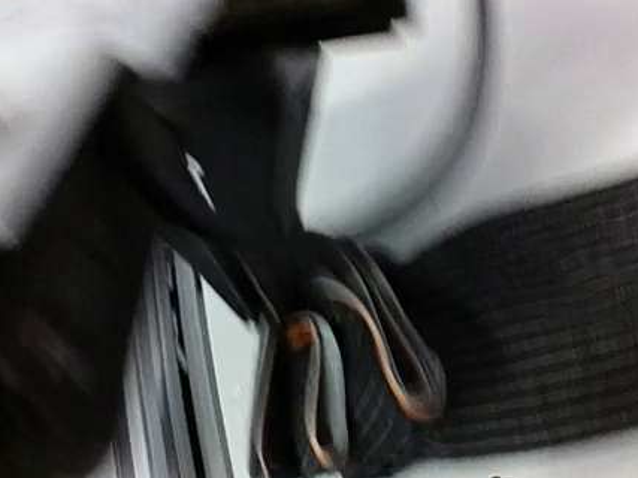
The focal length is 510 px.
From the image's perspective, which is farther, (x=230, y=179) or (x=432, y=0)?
(x=432, y=0)

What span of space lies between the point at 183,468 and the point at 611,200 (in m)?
0.193

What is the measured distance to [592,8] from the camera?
0.218 meters

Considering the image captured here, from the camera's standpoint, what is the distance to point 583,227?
165 millimetres

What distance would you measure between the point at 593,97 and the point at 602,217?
0.211 feet

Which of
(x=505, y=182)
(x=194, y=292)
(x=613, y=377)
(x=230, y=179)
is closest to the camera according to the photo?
(x=230, y=179)

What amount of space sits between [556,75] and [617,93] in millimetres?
30

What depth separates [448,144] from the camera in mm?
212

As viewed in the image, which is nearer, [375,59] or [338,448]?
[338,448]

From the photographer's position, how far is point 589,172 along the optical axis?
17.9 cm

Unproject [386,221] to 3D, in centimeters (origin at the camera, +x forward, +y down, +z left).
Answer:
(20.5, -0.7, -2.7)

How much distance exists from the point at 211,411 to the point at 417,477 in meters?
0.087

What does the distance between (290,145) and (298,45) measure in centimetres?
2.4

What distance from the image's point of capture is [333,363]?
5.89 inches

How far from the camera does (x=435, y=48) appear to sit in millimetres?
244

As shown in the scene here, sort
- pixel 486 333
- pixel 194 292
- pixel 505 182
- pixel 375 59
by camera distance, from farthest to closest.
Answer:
pixel 375 59 → pixel 194 292 → pixel 505 182 → pixel 486 333

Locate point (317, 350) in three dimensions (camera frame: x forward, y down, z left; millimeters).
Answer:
(149, 33, 1)

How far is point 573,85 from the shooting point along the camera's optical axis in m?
0.201

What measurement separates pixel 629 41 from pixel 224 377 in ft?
0.780

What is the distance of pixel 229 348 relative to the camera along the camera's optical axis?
207 mm

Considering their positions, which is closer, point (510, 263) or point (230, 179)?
point (230, 179)

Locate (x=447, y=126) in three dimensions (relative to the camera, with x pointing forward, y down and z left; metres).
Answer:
(0.217, -0.050, -0.056)

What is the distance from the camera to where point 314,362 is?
14.8 cm
